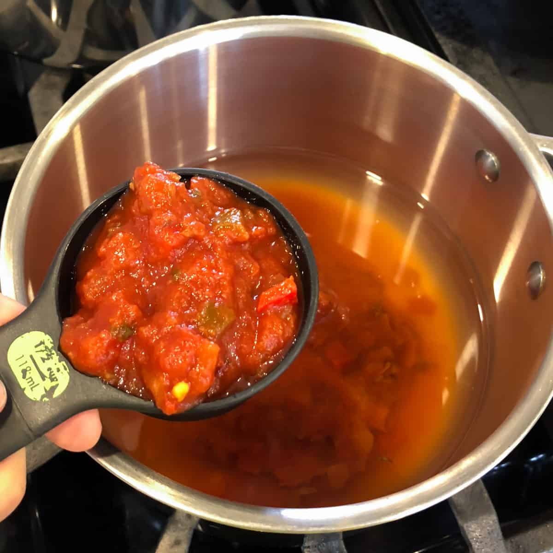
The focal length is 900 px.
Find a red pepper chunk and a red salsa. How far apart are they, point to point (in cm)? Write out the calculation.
Red pepper chunk: pixel (279, 295), depth ~ 26.7 cm
Red salsa: pixel (182, 293), depth ~ 24.9 cm
Difference across the image ~ 2.7 cm
Depth difference = 26.7 - 24.9 = 1.8 cm
Straight-line distance = sqrt(difference across the image**2 + depth difference**2) = sqrt(2.7**2 + 1.8**2) = 3.2 cm
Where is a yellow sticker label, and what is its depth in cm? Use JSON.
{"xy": [38, 366], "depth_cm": 23.8}
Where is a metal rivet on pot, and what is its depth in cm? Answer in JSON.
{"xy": [535, 279], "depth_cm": 31.3}
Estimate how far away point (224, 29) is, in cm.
32.3
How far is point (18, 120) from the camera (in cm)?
35.9
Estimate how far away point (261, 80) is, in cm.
35.3
